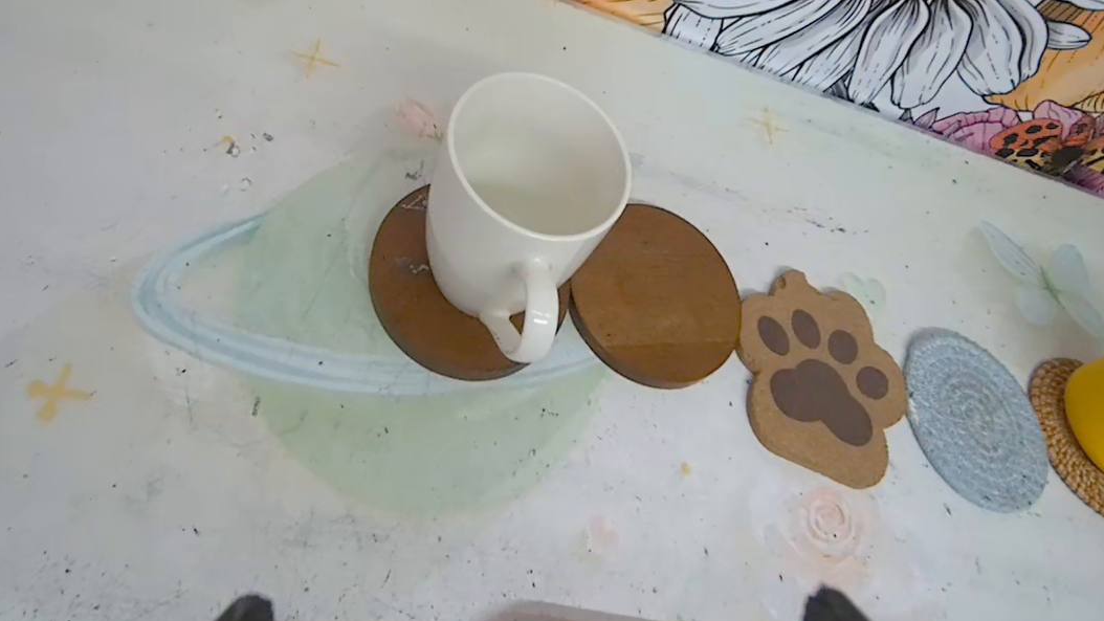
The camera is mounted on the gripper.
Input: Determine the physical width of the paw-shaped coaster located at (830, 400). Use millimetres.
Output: ~112 mm
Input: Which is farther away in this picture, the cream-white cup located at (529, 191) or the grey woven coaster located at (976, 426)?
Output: The grey woven coaster
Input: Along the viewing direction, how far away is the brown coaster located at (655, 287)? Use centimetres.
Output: ~41.4 cm
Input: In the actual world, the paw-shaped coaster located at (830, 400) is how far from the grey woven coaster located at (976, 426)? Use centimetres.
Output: ~11.0 cm
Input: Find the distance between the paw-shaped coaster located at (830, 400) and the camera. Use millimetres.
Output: ~420 mm
